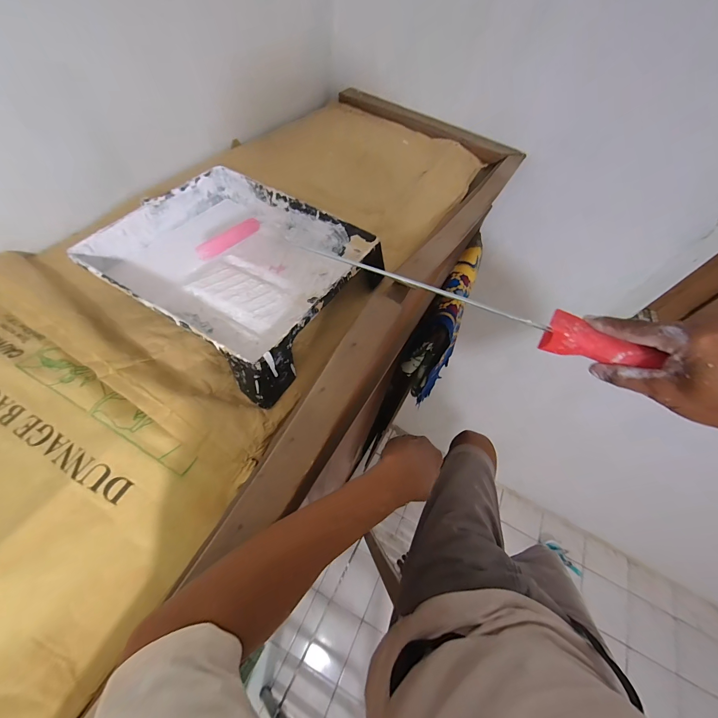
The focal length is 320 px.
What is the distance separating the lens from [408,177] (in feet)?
2.399

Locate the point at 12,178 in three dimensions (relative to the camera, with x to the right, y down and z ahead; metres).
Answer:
(-0.515, -0.268, 0.471)

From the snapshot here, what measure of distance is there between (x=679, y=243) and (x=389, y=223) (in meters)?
0.837

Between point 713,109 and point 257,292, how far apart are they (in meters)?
1.093

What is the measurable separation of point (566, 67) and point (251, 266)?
3.560 ft

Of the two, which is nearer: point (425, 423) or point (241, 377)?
point (241, 377)

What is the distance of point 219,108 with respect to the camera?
0.679 m

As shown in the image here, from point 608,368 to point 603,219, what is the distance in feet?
3.324

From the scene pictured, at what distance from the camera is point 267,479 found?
1.003 feet

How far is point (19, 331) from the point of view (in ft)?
1.414

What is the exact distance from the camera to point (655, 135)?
83.2cm

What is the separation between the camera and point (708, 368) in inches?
8.60

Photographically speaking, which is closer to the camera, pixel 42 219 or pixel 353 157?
pixel 42 219

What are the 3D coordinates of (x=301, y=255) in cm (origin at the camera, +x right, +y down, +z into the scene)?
(-9.2, -16.6, 50.7)

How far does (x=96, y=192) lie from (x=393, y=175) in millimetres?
577

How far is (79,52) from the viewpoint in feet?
1.598

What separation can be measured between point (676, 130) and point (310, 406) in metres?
1.136

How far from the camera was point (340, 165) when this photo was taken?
690mm

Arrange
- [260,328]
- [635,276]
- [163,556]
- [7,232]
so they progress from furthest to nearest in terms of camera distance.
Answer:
[635,276], [7,232], [260,328], [163,556]

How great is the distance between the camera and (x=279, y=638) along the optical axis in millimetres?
1761

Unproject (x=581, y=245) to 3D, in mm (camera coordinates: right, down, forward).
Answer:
(762, -389, 1087)

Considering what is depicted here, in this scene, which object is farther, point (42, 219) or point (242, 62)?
point (242, 62)

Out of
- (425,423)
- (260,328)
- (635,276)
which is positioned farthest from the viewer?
(425,423)
